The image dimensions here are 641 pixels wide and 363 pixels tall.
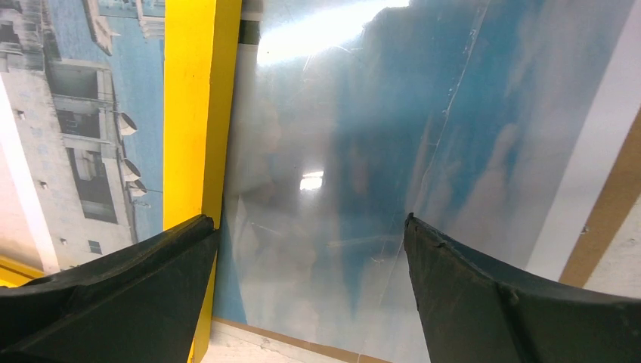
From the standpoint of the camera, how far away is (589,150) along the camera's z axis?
12.4cm

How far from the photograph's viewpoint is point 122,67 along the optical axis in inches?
6.00

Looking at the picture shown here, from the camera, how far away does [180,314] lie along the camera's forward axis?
112 mm

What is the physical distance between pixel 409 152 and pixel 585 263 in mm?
93

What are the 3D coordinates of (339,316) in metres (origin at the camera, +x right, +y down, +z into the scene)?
(0.012, 0.074, 0.186)

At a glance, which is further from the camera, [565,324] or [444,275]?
[444,275]

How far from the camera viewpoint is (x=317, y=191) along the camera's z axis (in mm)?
157

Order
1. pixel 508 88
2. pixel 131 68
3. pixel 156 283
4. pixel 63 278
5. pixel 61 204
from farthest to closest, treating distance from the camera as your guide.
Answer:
pixel 61 204 → pixel 131 68 → pixel 508 88 → pixel 156 283 → pixel 63 278

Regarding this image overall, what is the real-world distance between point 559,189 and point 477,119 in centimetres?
4.6

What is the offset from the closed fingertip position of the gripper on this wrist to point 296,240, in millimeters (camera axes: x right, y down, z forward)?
(-6, 11, 21)

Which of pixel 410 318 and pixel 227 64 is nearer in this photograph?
pixel 227 64

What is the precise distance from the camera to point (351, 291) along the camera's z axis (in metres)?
0.177

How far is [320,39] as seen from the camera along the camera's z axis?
0.424 feet

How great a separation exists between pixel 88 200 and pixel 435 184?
19.5 centimetres

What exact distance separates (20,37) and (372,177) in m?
0.185

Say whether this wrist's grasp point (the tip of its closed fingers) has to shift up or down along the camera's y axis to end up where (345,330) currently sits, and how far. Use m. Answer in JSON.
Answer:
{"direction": "down", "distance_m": 0.067}

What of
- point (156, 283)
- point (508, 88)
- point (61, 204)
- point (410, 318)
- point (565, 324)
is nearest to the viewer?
point (565, 324)

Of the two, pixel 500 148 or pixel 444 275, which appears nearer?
pixel 444 275

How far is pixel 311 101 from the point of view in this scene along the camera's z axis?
0.459ft

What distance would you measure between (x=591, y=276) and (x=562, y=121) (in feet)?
0.251

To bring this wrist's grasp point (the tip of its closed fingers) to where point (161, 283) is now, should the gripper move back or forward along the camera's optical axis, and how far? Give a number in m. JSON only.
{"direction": "back", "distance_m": 0.050}

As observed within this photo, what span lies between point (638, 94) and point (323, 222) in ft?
0.427

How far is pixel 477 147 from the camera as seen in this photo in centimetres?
13.3

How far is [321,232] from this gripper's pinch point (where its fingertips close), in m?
0.019

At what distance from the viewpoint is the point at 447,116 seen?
13.0cm

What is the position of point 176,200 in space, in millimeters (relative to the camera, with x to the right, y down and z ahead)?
(-66, 7, 151)

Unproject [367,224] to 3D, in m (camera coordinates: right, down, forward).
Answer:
(0.024, 0.019, 0.158)
